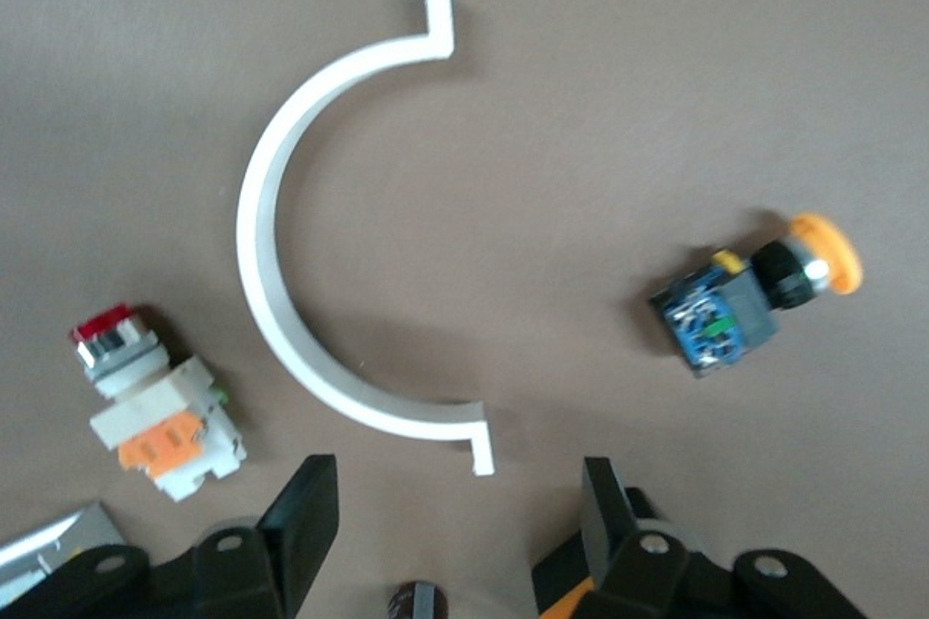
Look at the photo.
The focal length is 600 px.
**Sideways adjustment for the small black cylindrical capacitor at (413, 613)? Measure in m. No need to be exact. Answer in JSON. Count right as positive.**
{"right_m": -0.03}

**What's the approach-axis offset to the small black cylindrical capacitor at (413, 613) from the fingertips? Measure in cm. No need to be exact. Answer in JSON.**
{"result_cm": 10}

